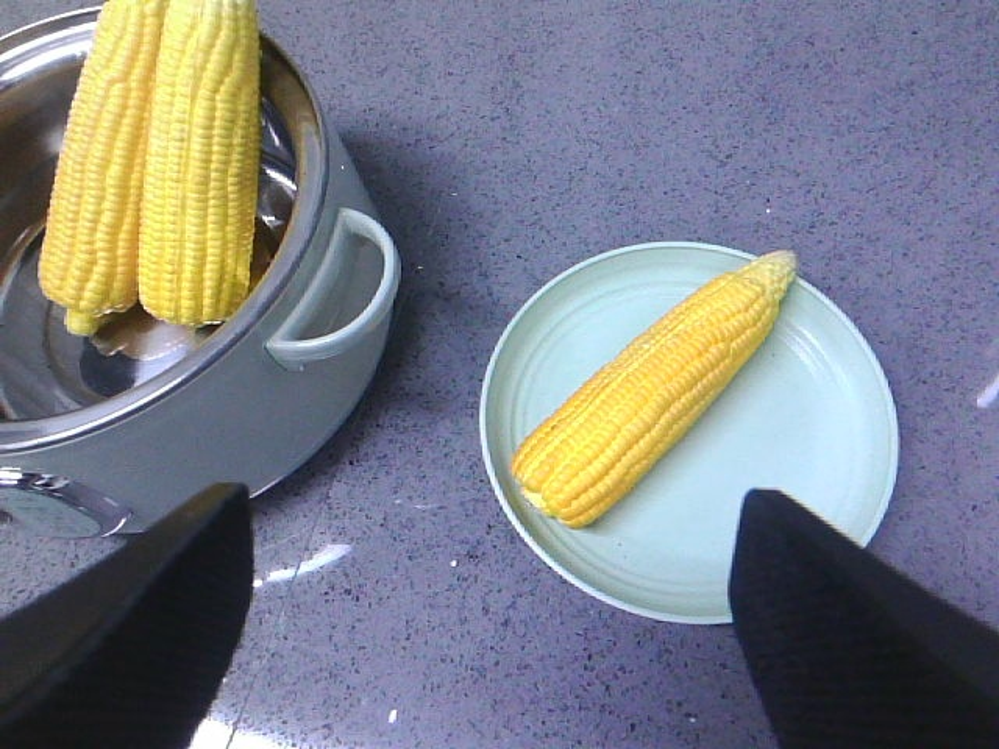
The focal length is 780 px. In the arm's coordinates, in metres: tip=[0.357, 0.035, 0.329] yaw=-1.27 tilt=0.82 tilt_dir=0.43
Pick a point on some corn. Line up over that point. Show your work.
Corn: pixel (595, 448)
Spot straight below the gripper: (563, 664)
Error right in the picture ≈ 0.018 m
Error up in the picture ≈ 0.086 m
Picture right, in the arm's axes = (cos(yaw), sin(yaw)) = (cos(-1.27), sin(-1.27)) = (0.296, -0.955)
Picture up, in the arm's axes = (-sin(yaw), cos(yaw)) = (0.955, 0.296)
Move = error right * picture right + error up * picture up = 0.018 * (0.296, -0.955) + 0.086 * (0.955, 0.296) = (0.087, 0.008) m
New position = tip + move = (0.357, 0.035) + (0.087, 0.008) = (0.444, 0.043) m
Length of the move = sqrt(0.087^2 + 0.008^2) = 0.087 m
Lined up already (within 0.02 m)? 0.087 >= 0.02, so no
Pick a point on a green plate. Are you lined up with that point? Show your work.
Green plate: pixel (803, 425)
Spot straight below the gripper: (563, 664)
Error right in the picture ≈ 0.121 m
Error up in the picture ≈ 0.110 m
Picture right, in the arm's axes = (cos(yaw), sin(yaw)) = (cos(-1.27), sin(-1.27)) = (0.296, -0.955)
Picture up, in the arm's axes = (-sin(yaw), cos(yaw)) = (0.955, 0.296)
Move = error right * picture right + error up * picture up = 0.121 * (0.296, -0.955) + 0.110 * (0.955, 0.296) = (0.141, -0.083) m
New position = tip + move = (0.357, 0.035) + (0.141, -0.083) = (0.498, -0.048) m
Length of the move = sqrt(0.141^2 + (-0.083)^2) = 0.164 m
Lined up (within 0.02 m)? 0.164 >= 0.02, so no
